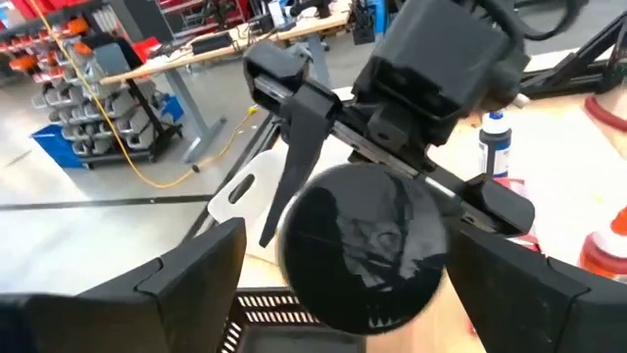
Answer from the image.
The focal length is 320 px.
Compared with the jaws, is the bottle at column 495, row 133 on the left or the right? Right, no doubt.
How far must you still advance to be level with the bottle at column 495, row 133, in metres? Something like 0.263 metres.
